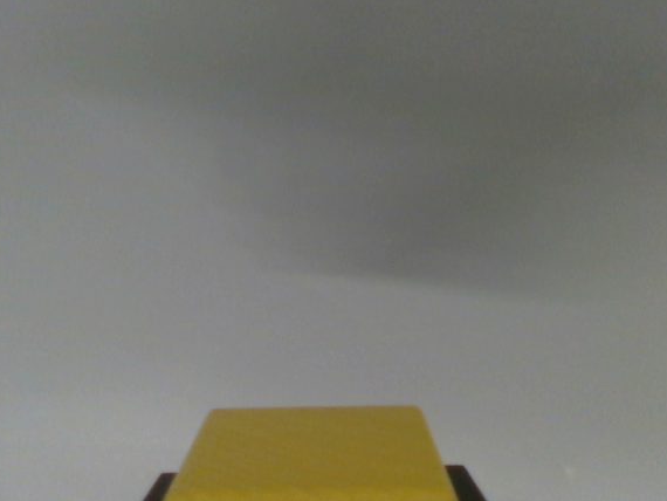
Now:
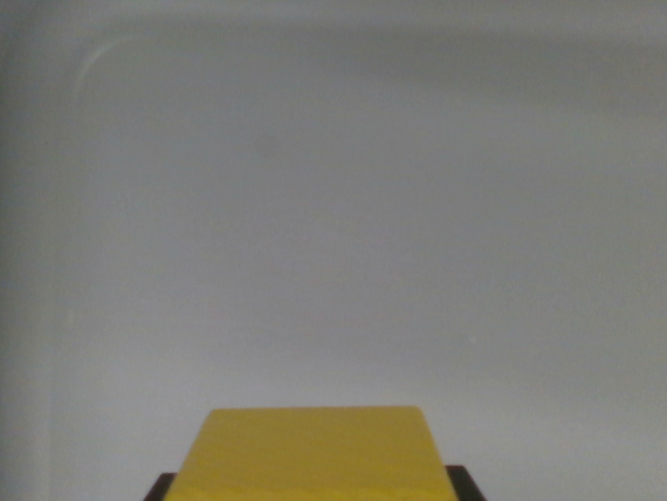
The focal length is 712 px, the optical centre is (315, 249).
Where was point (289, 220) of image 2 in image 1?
[272, 277]
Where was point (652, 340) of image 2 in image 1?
out of view
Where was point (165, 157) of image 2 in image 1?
[66, 173]
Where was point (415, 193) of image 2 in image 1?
[481, 233]
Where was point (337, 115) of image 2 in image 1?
[352, 104]
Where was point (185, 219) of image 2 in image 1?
[100, 275]
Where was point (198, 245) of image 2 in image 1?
[122, 317]
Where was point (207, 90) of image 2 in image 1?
[135, 62]
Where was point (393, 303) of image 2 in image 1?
[443, 413]
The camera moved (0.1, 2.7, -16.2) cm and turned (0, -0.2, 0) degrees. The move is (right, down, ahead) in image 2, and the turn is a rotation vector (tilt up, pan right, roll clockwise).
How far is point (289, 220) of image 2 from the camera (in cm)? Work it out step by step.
Same point in image 1: (272, 277)
Lens distortion: small
Corrected for the turn = (272, 277) rotated by (0, 0.2, 0) degrees = (274, 277)
Shift in y = 277 − 220 = 57 px
Pixels from centre = 277 − 249 = 28 px
Depth = (focal length × move down − pixels from centre × move ahead) ÷ shift = (712 × 2.7 − 28 × (-16.2)) ÷ 57 = (1922.4 − (-453.6)) ÷ 57 = 2376 ÷ 57 = 41.7 cm
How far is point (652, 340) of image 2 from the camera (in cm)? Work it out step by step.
Same point in image 1: out of view, so can't triangulate
Depth by eye ≈ 41.8 cm
